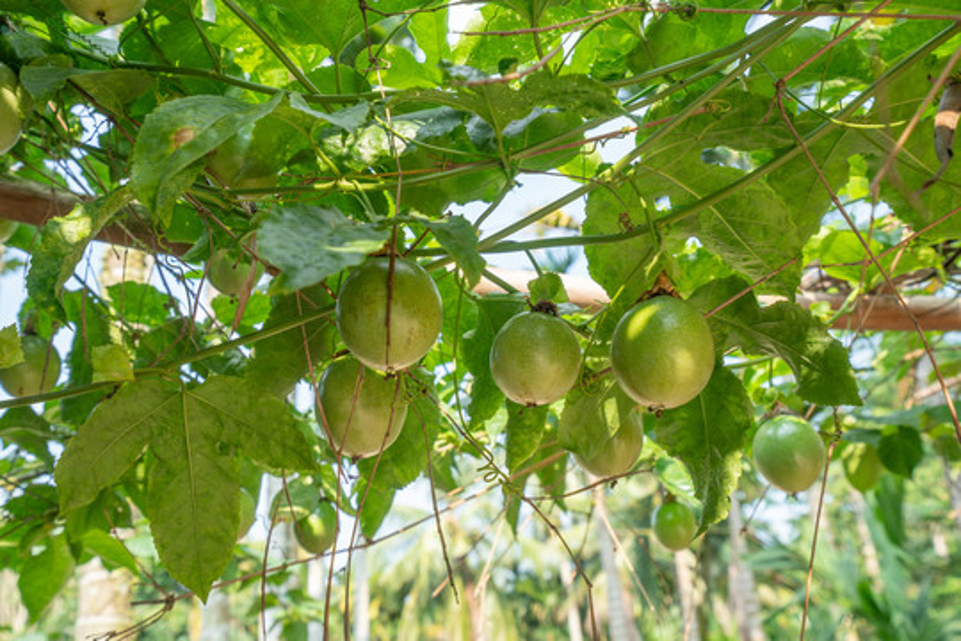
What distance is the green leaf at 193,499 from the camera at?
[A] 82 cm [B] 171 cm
A
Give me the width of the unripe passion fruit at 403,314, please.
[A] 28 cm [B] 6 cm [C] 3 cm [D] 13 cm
B
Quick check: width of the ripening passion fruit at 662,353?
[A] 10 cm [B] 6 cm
B
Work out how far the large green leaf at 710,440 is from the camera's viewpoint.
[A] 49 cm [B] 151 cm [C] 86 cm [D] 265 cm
C
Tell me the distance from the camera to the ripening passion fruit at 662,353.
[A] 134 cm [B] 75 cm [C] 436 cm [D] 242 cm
B
